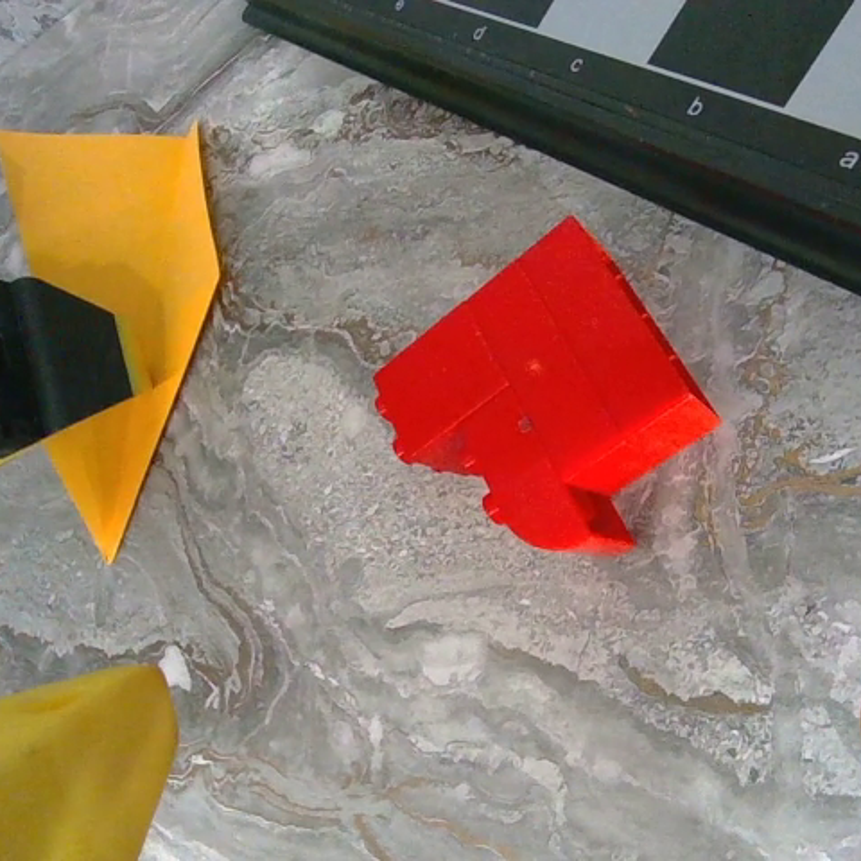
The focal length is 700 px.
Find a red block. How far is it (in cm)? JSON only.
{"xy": [537, 386], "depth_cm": 18.4}
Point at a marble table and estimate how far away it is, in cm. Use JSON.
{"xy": [476, 682], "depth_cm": 21.2}
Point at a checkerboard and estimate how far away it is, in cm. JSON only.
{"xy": [745, 72], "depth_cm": 16.4}
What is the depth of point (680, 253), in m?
0.207
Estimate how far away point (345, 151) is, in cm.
28.9
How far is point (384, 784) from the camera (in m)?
0.220
